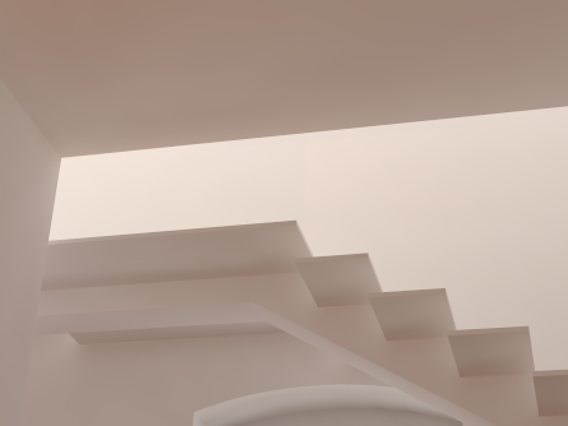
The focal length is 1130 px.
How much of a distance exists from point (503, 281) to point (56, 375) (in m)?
2.33

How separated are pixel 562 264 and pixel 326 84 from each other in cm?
177

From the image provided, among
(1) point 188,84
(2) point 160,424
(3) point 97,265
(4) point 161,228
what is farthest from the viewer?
(4) point 161,228

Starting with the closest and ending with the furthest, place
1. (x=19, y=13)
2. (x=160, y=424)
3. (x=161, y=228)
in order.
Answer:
(x=19, y=13)
(x=160, y=424)
(x=161, y=228)

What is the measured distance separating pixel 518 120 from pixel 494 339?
1.96 meters

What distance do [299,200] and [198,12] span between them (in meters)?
2.13

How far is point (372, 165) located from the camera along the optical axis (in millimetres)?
6046

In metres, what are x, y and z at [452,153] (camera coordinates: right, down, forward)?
(0.88, -0.31, 5.97)

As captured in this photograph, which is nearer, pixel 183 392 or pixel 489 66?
pixel 489 66

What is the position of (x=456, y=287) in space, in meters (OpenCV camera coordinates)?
(0.84, 0.36, 5.61)

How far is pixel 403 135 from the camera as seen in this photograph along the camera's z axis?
6089 millimetres

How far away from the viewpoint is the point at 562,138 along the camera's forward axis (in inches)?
231

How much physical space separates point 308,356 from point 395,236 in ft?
2.50

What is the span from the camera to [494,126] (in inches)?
236

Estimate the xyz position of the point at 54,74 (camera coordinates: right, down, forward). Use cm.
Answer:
(-91, -55, 444)

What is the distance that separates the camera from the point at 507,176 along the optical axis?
19.1ft

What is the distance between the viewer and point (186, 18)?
4099 mm

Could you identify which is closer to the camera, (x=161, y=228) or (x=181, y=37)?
(x=181, y=37)

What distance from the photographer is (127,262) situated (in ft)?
16.6

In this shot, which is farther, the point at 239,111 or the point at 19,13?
the point at 239,111

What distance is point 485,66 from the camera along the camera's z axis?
14.1ft

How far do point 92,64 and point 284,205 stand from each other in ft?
6.31

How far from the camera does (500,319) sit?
5474 millimetres
